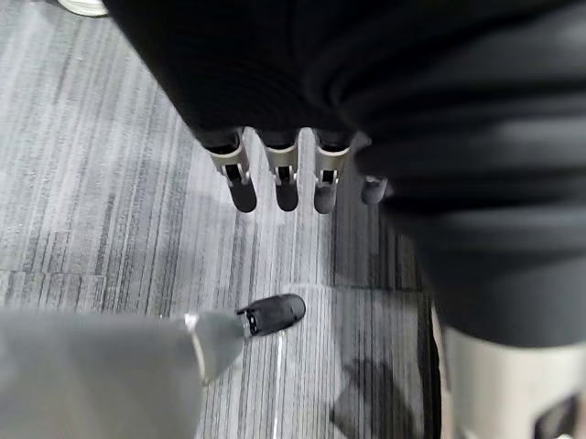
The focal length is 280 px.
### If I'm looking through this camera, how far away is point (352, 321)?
~0.545 metres.

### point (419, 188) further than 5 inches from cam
No.

